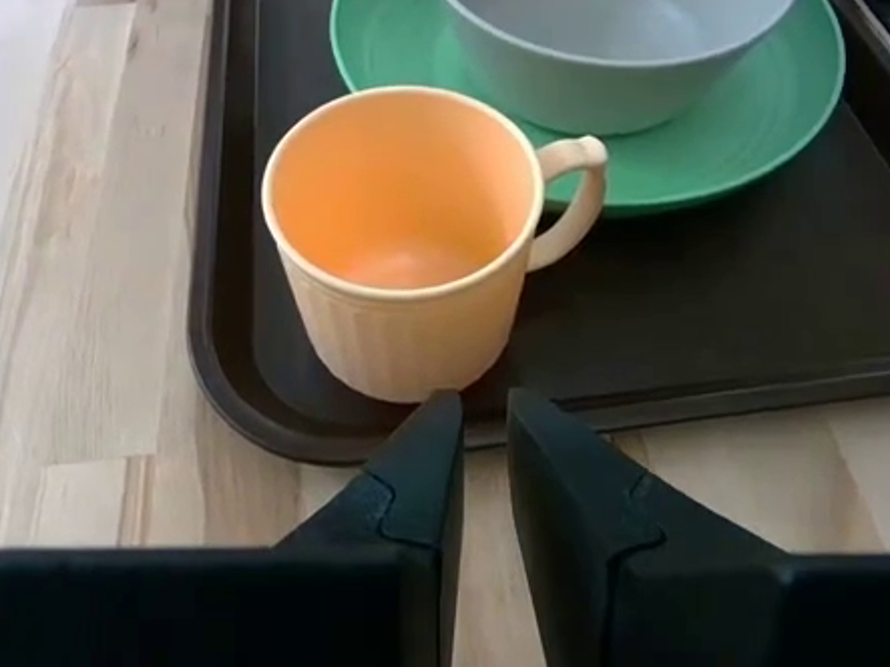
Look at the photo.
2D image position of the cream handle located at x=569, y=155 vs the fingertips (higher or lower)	Higher.
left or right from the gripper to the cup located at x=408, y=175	Left.
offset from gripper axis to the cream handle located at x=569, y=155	Right 3.5 centimeters and up 3.0 centimeters.
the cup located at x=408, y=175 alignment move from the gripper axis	Left 2.0 centimeters and up 2.0 centimeters.
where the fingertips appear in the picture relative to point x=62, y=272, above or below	Below.
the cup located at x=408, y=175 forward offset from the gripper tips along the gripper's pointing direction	14.7 centimeters.
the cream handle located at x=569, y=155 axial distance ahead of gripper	12.7 centimeters.
